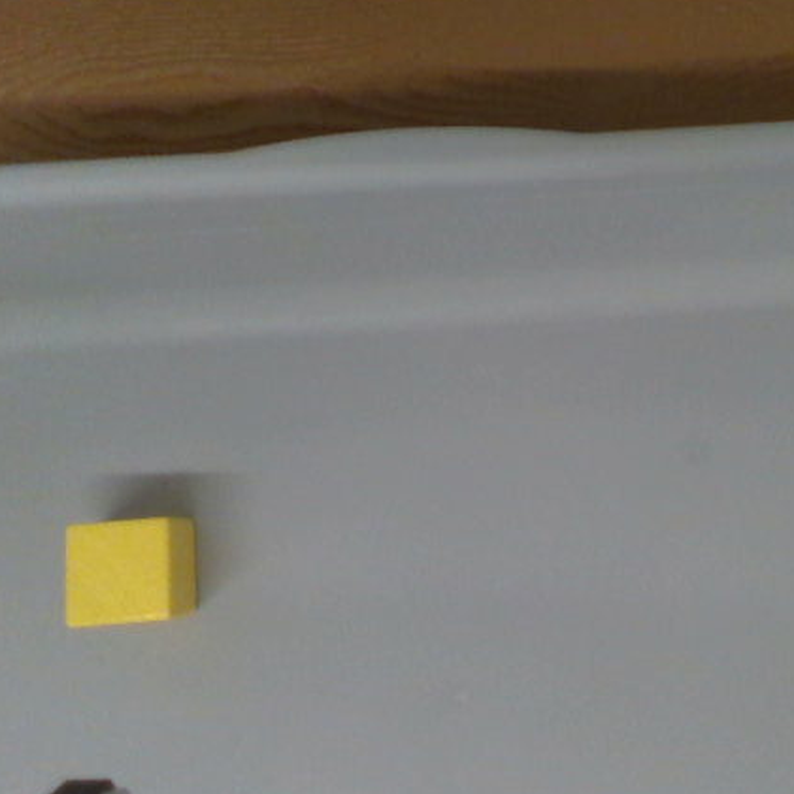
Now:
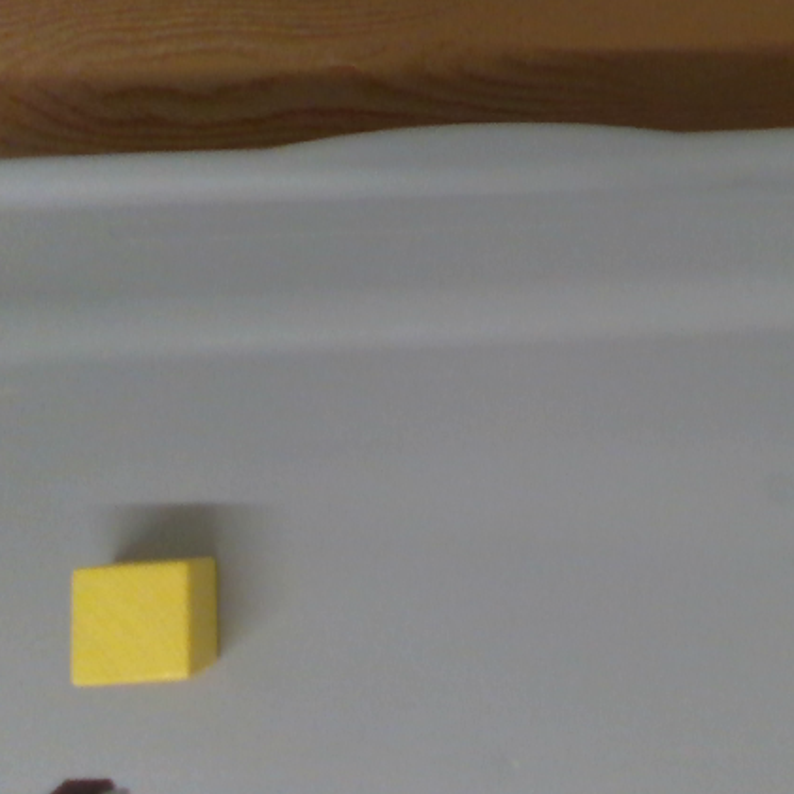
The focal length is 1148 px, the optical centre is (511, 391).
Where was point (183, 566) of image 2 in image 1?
[164, 522]
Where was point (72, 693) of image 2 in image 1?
[67, 633]
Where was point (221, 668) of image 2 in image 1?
[200, 614]
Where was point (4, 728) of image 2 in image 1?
[8, 674]
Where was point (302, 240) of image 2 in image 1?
[264, 234]
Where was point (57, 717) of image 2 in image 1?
[55, 664]
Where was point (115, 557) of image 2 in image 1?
[105, 518]
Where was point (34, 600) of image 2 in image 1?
[34, 560]
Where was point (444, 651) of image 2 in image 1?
[398, 599]
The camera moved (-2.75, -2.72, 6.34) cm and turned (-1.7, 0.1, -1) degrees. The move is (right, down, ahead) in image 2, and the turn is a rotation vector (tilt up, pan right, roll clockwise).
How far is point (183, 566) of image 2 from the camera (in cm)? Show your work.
In image 1: (164, 522)
Lens distortion: small
Corrected for the turn = (164, 522) rotated by (1.7, -0.1, 1) degrees = (161, 482)
Parallax in y = 482 − 566 = -84 px
Pixels from centre = 482 − 391 = 91 px
Depth = (focal length × move down − pixels from centre × move ahead) / parallax = (1148 × (-2.72) − 91 × 6.34) / (-84) = (-3122.56 − 576.94) / (-84) = -3699.5 / (-84) = 44.0 cm
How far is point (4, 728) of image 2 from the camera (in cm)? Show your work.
In image 1: (8, 674)
Lens distortion: small
Corrected for the turn = (8, 674) rotated by (1.7, -0.1, 1) degrees = (4, 630)
Parallax in y = 630 − 728 = -98 px
Pixels from centre = 630 − 391 = 239 px
Depth = (focal length × move down − pixels from centre × move ahead) / parallax = (1148 × (-2.72) − 239 × 6.34) / (-98) = (-3122.56 − 1515.26) / (-98) = -4637.82 / (-98) = 47.3 cm
